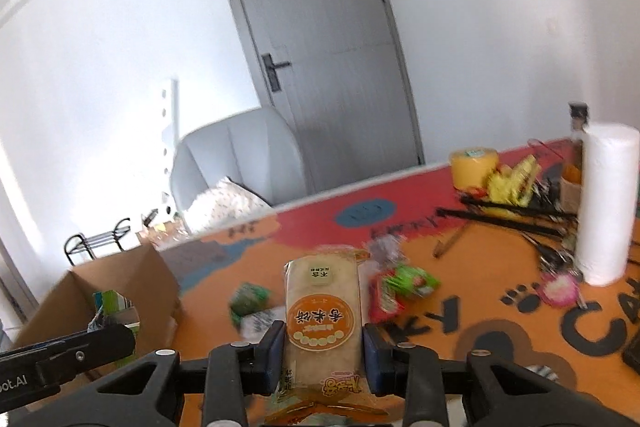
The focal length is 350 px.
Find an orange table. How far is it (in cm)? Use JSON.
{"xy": [455, 312], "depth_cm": 30.3}
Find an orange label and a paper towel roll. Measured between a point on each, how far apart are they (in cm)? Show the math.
Orange label: pixel (322, 307), depth ≈ 13.2 cm
Paper towel roll: pixel (607, 206), depth ≈ 22.3 cm
Difference in the image plane ≈ 25.2 cm
Depth difference = 22.3 − 13.2 = 9.1 cm
Distance = √(difference in the image plane² + depth difference²) = √(25.2² + 9.1²) = 26.8 cm
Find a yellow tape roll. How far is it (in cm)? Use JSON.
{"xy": [473, 169], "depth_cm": 48.1}
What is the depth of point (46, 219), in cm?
205.2
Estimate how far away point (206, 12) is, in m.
1.588
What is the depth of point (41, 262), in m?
2.214
